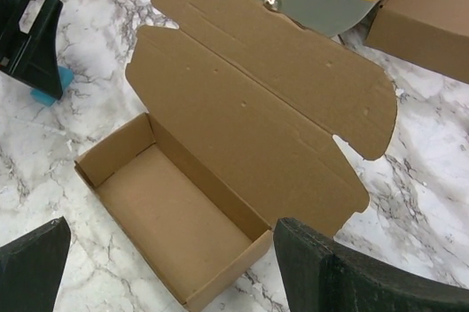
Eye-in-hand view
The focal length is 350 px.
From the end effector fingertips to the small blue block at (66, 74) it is 40.3 centimeters.
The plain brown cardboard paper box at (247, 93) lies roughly 16.5 centimeters from the fingertips.
